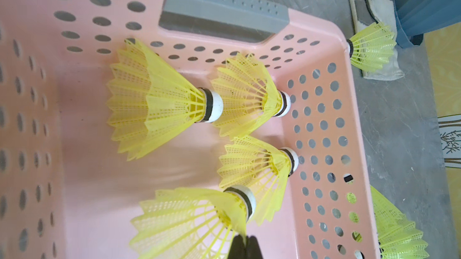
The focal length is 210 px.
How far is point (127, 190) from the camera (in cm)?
14.9
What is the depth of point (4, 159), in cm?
7.5
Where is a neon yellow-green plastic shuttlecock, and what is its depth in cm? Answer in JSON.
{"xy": [259, 167], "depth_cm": 19.2}
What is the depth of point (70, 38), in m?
0.115
